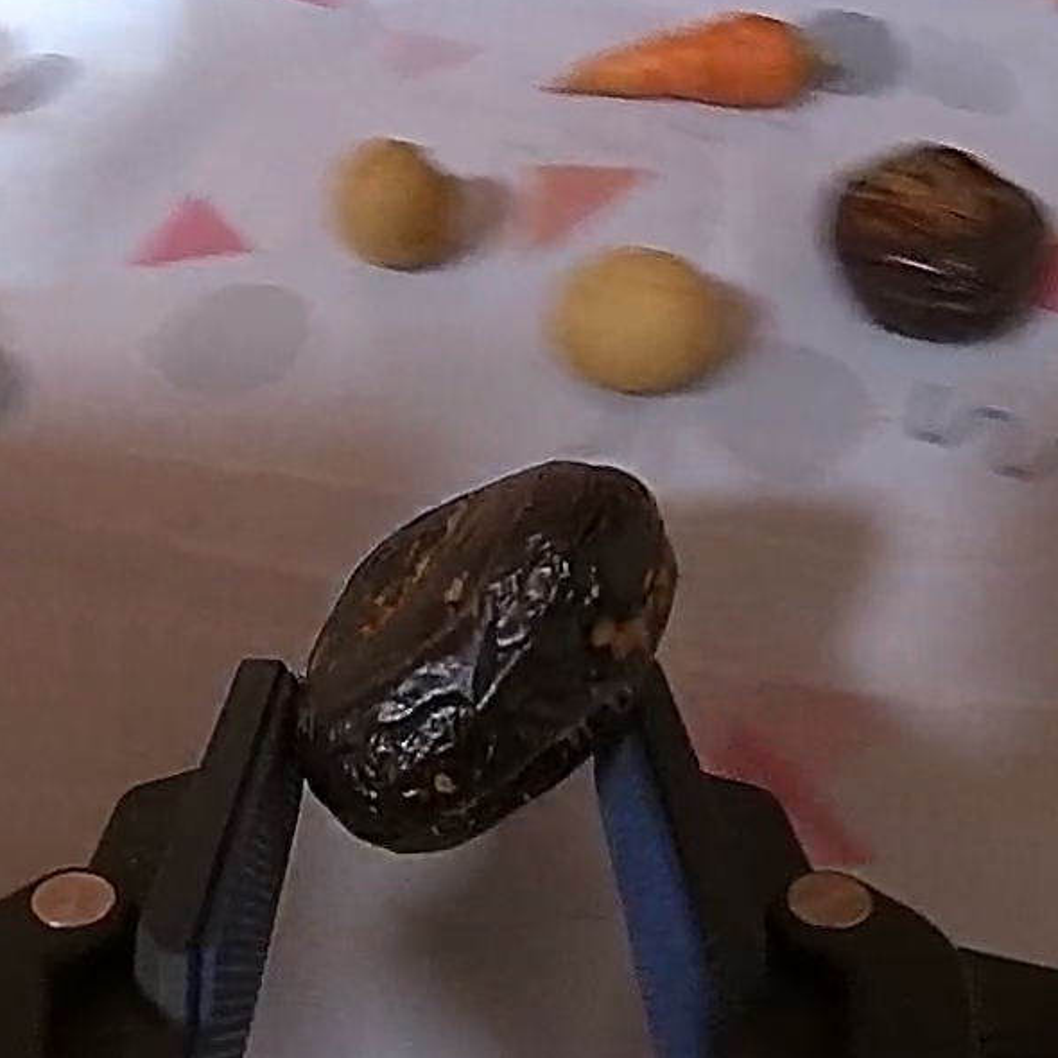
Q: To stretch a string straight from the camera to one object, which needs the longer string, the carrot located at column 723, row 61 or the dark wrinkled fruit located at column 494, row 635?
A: The carrot.
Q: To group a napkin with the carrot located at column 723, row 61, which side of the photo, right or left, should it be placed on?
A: Right.
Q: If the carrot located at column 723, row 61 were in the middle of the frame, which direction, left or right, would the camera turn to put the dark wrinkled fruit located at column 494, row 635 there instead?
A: Left.
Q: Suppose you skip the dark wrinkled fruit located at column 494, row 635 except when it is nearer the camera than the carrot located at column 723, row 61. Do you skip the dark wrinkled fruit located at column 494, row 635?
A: No.
